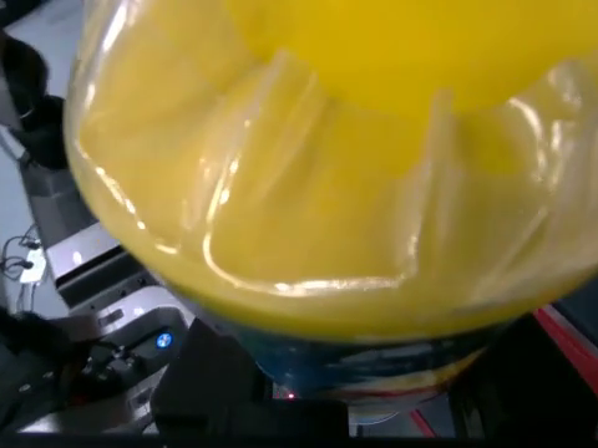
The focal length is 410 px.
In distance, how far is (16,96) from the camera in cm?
49.2

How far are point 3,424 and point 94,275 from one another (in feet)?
0.55

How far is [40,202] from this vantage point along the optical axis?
0.55 m

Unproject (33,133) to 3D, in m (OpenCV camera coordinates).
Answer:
(-0.329, -0.112, 0.519)

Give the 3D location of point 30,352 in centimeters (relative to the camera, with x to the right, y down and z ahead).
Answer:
(-22.1, 10.7, 34.6)

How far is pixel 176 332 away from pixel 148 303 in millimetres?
45

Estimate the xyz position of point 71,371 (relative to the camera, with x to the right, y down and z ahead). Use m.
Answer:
(-0.214, 0.140, 0.394)

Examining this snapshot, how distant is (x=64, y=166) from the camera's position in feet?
1.86

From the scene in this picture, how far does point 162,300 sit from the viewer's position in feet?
1.54

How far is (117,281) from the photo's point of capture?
511mm

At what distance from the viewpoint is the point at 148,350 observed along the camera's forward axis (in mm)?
457

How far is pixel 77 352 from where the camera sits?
1.320 feet

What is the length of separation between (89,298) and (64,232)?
0.09m

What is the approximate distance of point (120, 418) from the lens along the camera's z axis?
424 millimetres

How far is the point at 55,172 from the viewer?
1.838 feet
